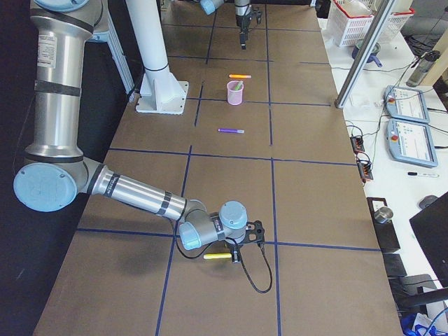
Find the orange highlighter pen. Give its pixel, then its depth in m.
(232, 75), 1.603 m
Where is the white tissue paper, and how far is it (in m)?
(355, 99), 1.625 m
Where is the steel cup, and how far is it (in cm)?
(382, 214), 108.2 cm
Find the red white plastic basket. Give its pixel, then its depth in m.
(351, 22), 1.819 m
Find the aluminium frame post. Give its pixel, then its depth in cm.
(381, 10), 103.3 cm
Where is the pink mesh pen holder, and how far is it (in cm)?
(235, 98), 143.9 cm
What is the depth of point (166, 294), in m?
0.907
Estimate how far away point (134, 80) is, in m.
1.407
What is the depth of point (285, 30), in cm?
192.4
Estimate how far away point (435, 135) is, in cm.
145.8
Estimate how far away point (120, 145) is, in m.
1.282
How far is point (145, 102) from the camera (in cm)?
144.1
